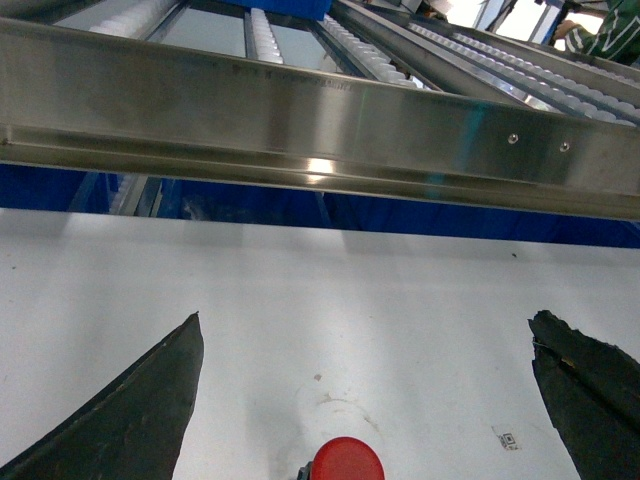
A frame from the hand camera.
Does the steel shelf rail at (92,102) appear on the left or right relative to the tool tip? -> left
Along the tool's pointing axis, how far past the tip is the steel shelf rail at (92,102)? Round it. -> Still 8 in.
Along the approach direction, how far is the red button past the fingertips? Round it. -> 2 in forward.
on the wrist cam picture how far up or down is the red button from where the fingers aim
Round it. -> Should be 5 in down.
